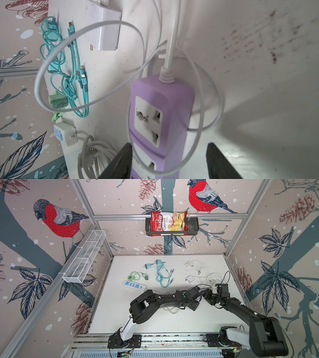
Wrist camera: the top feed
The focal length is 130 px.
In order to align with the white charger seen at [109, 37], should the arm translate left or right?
left

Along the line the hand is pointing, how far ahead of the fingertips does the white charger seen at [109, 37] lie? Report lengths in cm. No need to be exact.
11 cm

